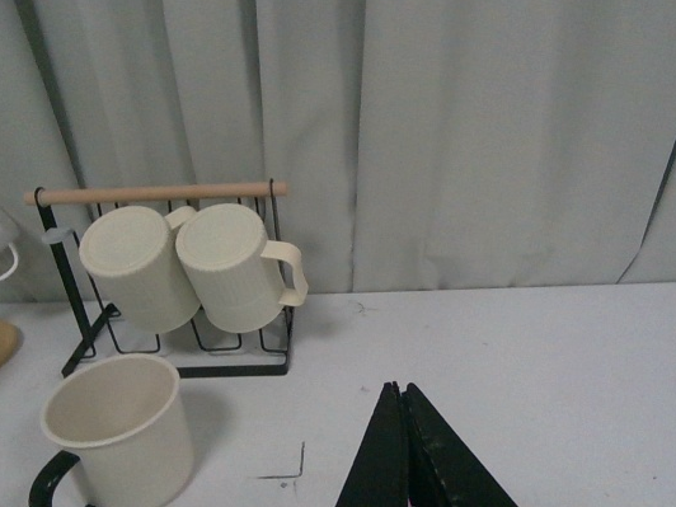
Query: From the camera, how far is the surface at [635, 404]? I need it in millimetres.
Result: 453
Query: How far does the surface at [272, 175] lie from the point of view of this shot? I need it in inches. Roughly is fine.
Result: 21
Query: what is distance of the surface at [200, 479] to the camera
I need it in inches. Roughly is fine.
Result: 15
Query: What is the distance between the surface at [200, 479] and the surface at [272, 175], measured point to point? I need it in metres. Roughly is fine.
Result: 0.29
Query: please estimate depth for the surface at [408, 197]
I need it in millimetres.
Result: 545
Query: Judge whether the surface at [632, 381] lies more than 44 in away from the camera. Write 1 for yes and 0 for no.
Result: 0
